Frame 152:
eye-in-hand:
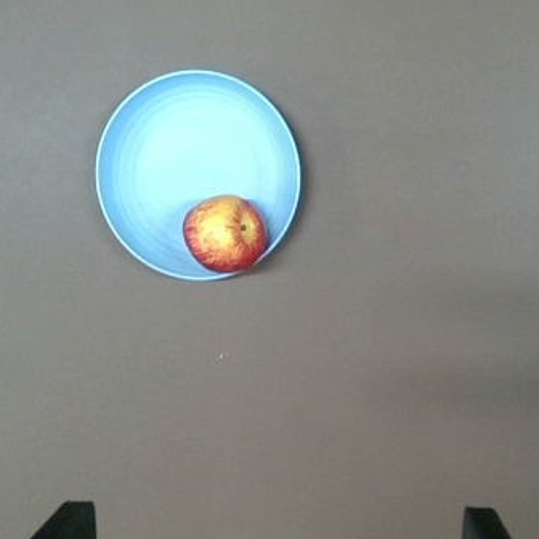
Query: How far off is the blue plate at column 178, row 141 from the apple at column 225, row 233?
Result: 11.6 cm
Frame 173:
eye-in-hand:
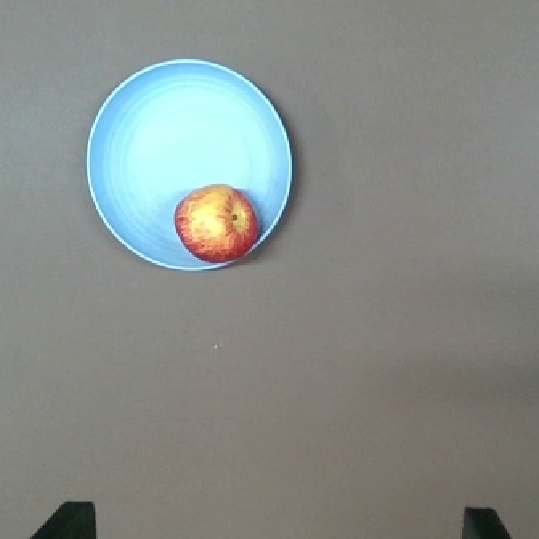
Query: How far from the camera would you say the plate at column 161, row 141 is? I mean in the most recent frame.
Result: 61.2 cm
